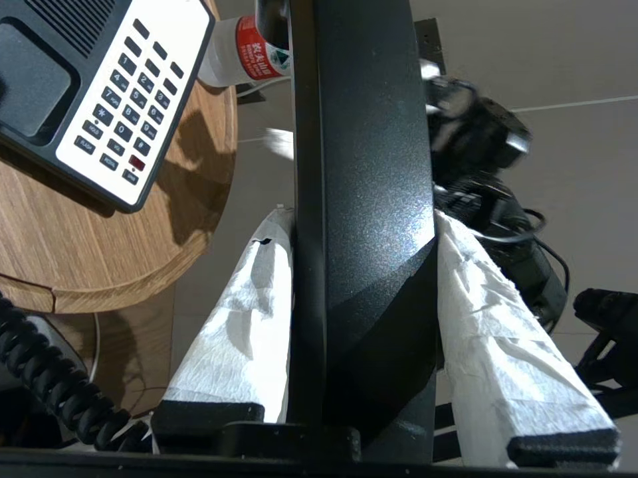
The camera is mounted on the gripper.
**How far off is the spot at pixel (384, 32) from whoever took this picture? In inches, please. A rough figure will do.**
4 inches

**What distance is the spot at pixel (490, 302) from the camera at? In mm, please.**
79 millimeters

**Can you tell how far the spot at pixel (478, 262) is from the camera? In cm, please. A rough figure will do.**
9 centimeters

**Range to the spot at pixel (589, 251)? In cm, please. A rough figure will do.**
92 centimeters

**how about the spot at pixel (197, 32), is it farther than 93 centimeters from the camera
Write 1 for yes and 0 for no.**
0

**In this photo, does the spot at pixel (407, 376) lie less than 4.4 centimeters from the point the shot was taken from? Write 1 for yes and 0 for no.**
0

